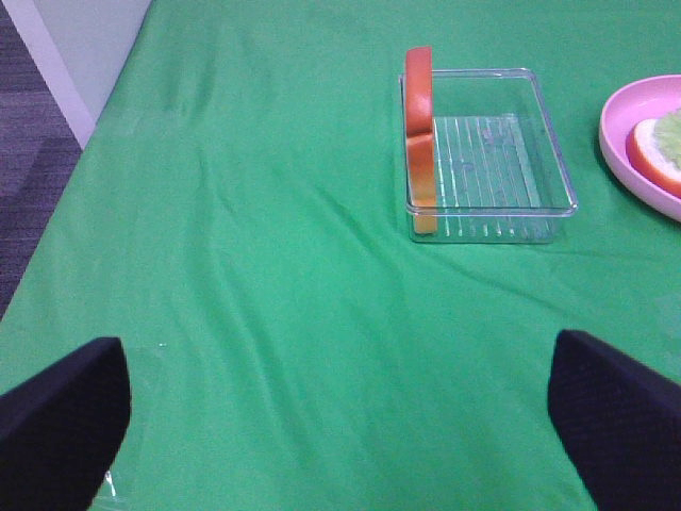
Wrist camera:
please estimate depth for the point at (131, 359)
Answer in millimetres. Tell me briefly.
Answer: Relative to the camera, the point at (131, 359) sits at a depth of 396 mm.
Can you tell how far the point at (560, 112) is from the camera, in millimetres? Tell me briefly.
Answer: From where the picture was taken, the point at (560, 112) is about 563 mm away.
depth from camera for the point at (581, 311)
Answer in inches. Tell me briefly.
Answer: The camera is separated from the point at (581, 311) by 16.1 in.
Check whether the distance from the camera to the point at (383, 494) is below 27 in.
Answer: Yep
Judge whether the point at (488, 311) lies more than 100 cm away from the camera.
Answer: Nope
